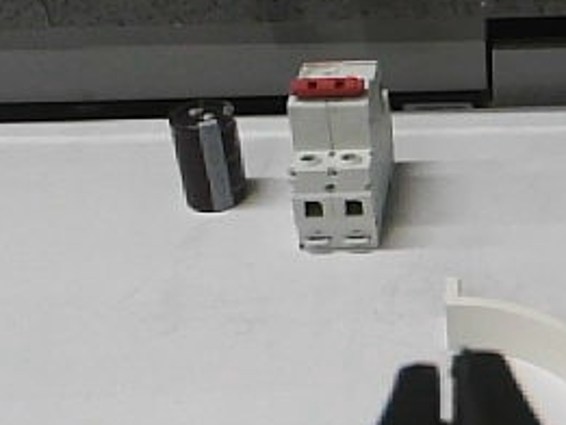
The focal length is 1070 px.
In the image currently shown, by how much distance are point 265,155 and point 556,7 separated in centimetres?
16.7

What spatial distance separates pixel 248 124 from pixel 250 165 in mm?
48

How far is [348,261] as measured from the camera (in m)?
0.47

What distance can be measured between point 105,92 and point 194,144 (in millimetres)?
131

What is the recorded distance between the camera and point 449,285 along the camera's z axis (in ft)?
1.43

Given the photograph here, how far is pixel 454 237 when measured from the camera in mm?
470

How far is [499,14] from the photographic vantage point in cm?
52.3

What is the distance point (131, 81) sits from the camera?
604mm

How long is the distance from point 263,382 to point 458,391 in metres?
0.30

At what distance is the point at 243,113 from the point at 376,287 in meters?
0.19

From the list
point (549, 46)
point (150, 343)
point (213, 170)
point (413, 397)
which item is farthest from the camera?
point (549, 46)

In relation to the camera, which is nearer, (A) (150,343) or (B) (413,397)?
(B) (413,397)

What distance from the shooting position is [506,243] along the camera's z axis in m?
0.46

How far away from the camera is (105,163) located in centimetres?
57.3

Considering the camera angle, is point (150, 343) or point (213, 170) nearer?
point (150, 343)

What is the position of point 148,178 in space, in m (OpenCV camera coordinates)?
(-0.067, -0.017, 0.553)

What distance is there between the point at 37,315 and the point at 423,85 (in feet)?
0.78

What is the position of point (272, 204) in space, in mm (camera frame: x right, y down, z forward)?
(-5, -4, 516)

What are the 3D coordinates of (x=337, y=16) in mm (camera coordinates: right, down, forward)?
(27, -100, 542)

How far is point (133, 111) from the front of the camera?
2.018 feet

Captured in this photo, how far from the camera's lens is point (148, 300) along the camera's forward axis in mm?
462

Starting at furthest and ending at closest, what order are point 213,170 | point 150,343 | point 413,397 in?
point 213,170, point 150,343, point 413,397
